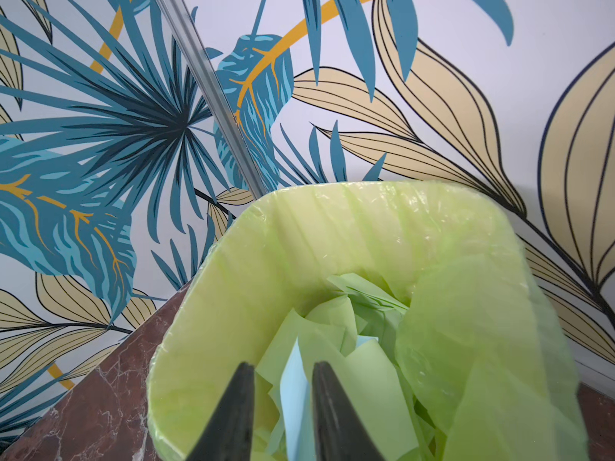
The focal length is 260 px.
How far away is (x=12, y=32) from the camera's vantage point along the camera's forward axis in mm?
315

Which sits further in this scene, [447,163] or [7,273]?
[7,273]

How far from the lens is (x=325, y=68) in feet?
1.08

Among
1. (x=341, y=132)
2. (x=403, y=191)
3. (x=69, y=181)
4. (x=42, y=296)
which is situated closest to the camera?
(x=403, y=191)

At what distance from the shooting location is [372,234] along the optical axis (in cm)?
25.3

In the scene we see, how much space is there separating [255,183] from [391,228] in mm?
494

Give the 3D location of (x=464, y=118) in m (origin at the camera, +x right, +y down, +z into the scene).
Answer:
(0.149, -0.100, 0.263)

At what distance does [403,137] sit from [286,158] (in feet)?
0.84

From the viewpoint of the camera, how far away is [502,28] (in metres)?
0.21

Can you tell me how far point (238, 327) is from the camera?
239 millimetres

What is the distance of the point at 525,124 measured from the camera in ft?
0.78

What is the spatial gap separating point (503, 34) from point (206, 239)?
2.050 ft

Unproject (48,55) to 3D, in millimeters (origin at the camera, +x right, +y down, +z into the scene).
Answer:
(-388, -245, 346)

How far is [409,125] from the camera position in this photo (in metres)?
0.30

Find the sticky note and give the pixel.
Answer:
(293, 395)

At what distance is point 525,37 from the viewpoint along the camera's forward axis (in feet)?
0.67

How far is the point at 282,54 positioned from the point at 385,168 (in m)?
0.21

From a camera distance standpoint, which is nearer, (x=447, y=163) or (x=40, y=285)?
(x=447, y=163)
